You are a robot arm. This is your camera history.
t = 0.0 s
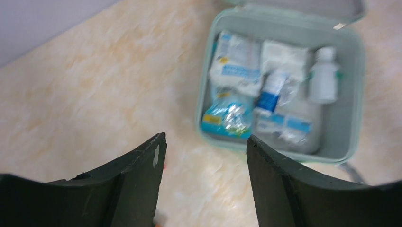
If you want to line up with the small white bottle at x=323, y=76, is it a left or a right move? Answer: Right.
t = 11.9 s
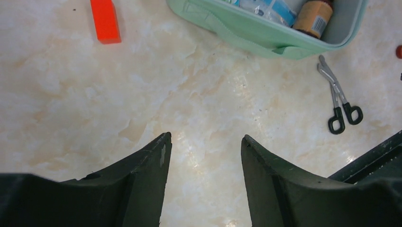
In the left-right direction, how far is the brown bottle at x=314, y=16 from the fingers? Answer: Right: 15.7 cm.
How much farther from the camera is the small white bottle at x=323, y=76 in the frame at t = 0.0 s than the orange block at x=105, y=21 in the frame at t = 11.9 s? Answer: 10.2 cm.
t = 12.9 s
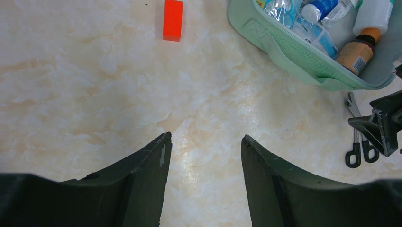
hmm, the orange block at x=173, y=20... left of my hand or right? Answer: Left.
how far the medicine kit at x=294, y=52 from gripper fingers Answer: 21.4 cm.
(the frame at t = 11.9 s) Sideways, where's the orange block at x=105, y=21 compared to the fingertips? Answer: Left: 12.7 cm.
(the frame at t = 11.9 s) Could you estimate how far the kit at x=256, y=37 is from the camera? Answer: 27.7 cm.
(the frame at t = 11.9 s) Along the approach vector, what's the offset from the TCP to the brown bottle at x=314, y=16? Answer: 21.2 cm.
